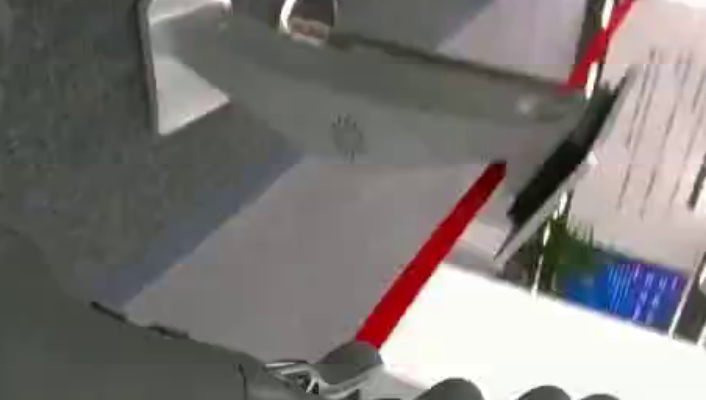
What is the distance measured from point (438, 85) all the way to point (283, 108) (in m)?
0.337

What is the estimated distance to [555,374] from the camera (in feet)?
11.333

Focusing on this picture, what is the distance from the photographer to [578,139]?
3.889 ft

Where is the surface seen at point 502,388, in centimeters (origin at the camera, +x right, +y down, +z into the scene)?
(77.8, 97.8, 341.2)

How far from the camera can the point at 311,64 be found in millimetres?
1467

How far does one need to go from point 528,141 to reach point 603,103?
0.561ft

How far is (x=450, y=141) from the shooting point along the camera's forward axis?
1.345 metres

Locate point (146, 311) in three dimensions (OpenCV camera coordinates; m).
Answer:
(-0.536, 0.297, 1.881)

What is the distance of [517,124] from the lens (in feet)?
4.167

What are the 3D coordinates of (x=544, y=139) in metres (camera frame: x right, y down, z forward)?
(0.368, -0.116, 1.261)

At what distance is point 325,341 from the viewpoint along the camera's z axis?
3.014m

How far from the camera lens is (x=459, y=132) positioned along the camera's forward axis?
1.323 metres

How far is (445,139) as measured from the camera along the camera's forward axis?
134.7cm

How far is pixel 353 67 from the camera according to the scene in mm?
1466
